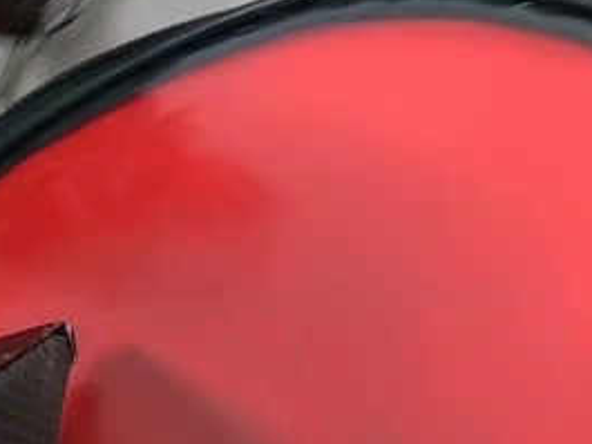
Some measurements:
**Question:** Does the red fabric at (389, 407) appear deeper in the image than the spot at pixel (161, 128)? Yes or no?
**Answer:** No

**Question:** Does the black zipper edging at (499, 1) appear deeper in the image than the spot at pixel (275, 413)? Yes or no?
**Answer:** Yes

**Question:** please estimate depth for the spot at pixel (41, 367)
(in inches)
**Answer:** 3.5 in

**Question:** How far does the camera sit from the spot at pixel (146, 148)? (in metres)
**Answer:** 0.132 m

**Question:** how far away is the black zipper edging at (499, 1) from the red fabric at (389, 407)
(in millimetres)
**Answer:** 77 mm

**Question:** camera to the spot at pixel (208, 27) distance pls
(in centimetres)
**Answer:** 14.0 cm

